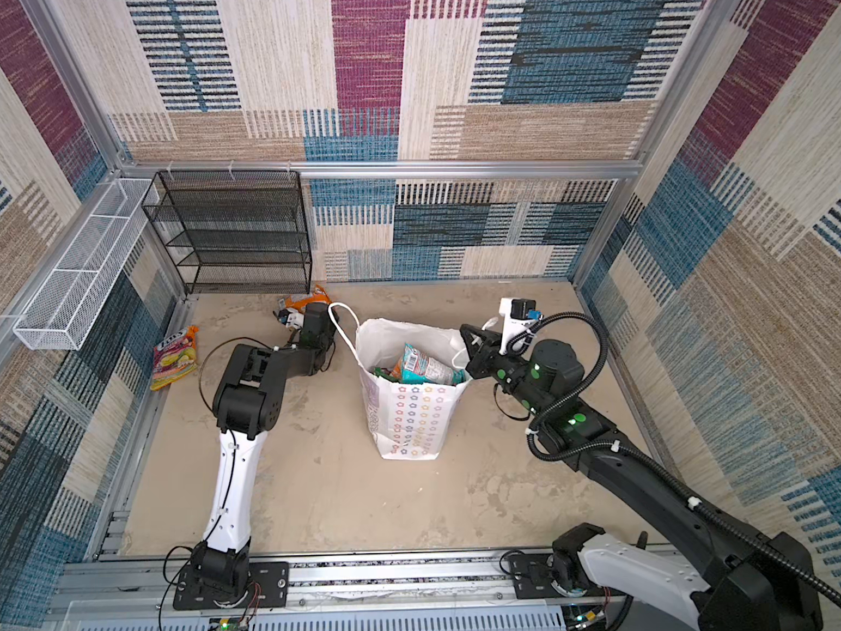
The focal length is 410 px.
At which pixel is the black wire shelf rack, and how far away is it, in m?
(225, 231), 1.132 m
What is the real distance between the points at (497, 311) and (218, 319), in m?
0.790
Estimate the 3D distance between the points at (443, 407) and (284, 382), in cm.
29.0
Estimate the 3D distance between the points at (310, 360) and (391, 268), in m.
0.510
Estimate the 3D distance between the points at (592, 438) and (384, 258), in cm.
79.9
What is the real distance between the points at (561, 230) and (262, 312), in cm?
87.6
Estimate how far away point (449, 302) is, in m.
1.200
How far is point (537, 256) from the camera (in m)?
1.238
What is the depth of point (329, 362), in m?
1.007
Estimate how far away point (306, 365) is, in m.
0.838
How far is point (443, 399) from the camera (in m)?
0.737
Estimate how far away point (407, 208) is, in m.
1.100
